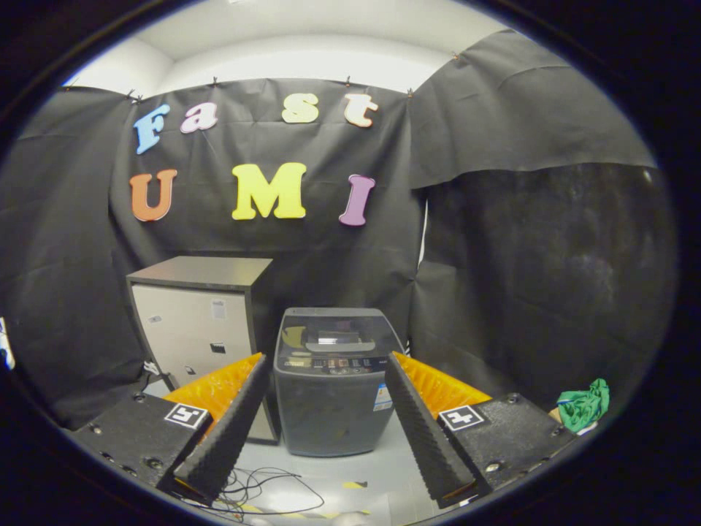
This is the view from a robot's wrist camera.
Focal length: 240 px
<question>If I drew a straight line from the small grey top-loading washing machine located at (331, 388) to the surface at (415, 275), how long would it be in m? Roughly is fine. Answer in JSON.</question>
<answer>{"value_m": 0.82}</answer>
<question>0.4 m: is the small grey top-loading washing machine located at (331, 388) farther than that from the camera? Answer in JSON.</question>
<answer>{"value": true}</answer>
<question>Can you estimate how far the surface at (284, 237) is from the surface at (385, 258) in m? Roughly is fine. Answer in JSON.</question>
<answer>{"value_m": 0.54}</answer>
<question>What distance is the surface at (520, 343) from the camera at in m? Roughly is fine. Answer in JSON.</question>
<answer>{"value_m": 0.61}</answer>
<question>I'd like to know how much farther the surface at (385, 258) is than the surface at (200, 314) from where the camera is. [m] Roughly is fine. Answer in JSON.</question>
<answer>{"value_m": 0.74}</answer>
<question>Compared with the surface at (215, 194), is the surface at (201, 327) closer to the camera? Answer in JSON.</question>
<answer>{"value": true}</answer>
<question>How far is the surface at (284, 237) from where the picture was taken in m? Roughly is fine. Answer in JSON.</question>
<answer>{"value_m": 1.13}</answer>
